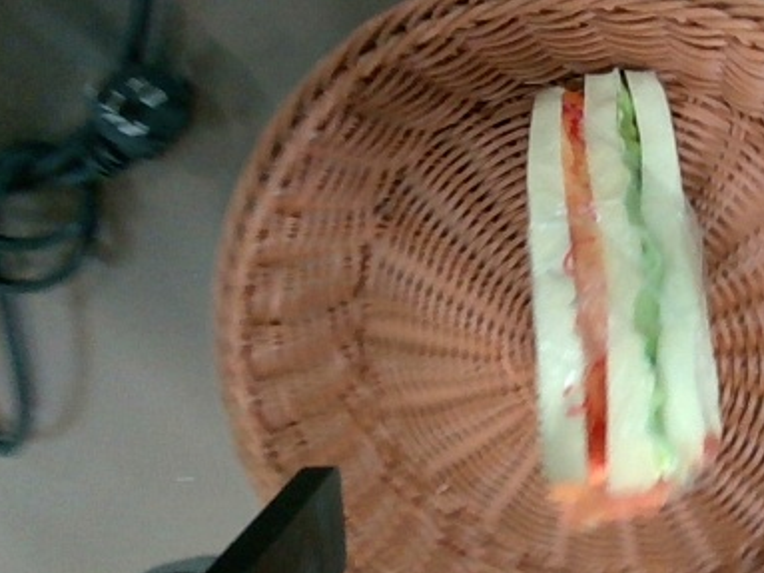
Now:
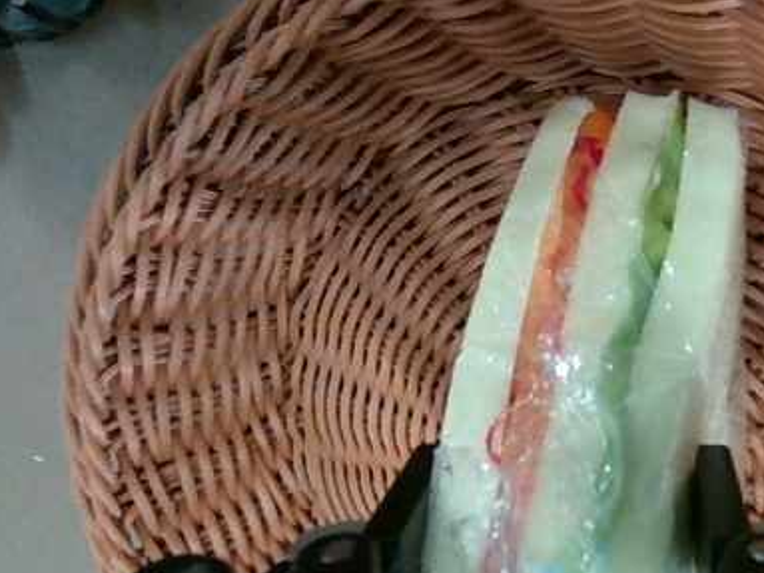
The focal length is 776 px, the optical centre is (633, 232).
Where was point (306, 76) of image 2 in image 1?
[343, 126]
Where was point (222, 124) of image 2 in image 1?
[296, 168]
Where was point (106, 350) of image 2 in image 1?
[242, 341]
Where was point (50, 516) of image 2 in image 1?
[202, 523]
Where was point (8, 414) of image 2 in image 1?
[159, 449]
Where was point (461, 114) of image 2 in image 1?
[446, 134]
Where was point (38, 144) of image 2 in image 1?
[154, 235]
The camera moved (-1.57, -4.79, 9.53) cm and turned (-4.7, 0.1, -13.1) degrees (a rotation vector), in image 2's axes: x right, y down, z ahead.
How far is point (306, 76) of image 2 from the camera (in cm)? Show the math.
Match in image 1: (343, 126)
Lens distortion: small
Without the rotation = (343, 126) rotated by (4.7, -0.1, 13.1) degrees = (376, -4)
Disparity in y = -4 − 76 = -80 px
Pixels from centre = -4 − 232 = -236 px
Depth = (focal length × move down − pixels from centre × move ahead) / disparity = (776 × (-4.79) − (-236) × 9.53) / (-80) = (-3717.04 − (-2249.08)) / (-80) = -1467.96 / (-80) = 18.3 cm
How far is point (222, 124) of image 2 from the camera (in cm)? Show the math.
Match in image 1: (296, 168)
Lens distortion: small
Without the rotation = (296, 168) rotated by (4.7, -0.1, 13.1) degrees = (321, 27)
Disparity in x = 321 − 222 = 99 px
Pixels from centre = 321 − 633 = -312 px
Depth = (focal length × move right − pixels from centre × move ahead) / disparity = (776 × (-1.57) − (-312) × 9.53) / 99 = (-1218.32 − (-2973.36)) / 99 = 1755.04 / 99 = 17.7 cm
